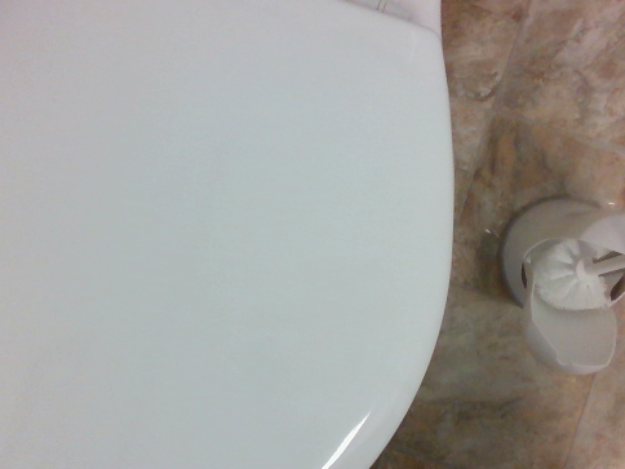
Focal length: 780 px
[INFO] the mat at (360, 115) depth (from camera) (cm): no mat in view
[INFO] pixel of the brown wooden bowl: not in the image
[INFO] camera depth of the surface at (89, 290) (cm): 41.4
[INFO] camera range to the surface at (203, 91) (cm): 42.3
